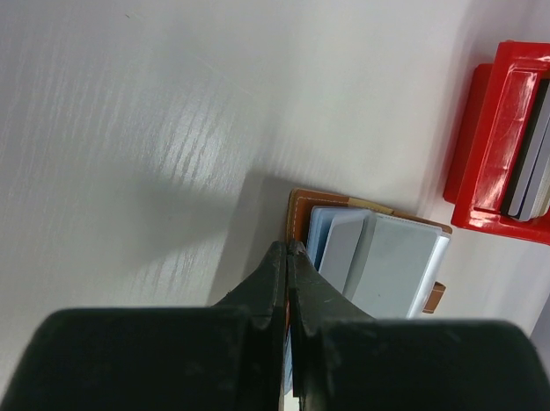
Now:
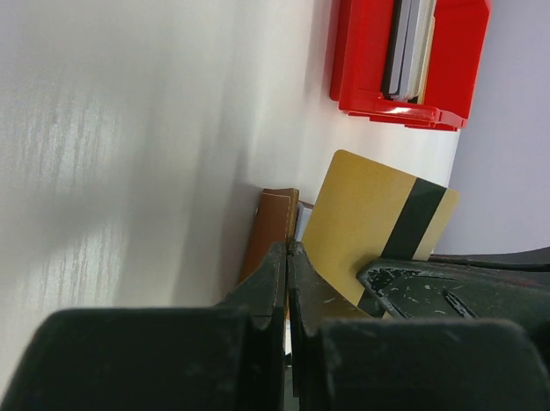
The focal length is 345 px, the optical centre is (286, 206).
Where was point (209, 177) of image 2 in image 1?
hidden
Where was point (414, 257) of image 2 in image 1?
moved
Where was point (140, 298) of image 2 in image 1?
hidden
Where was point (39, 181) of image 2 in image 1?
[147, 271]
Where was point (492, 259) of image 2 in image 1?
out of view
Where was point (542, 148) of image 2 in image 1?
out of view
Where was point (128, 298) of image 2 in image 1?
hidden
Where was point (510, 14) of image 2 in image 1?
out of view
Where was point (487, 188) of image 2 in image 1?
out of view
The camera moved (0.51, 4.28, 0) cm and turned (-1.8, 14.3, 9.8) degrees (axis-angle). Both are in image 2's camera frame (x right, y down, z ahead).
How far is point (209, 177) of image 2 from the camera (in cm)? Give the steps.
Match in image 1: hidden, so can't triangulate
Estimated depth ≈ 18.7 cm
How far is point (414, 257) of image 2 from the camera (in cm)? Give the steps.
Match in image 1: it moved, so can't triangulate
Estimated depth ≈ 14.9 cm
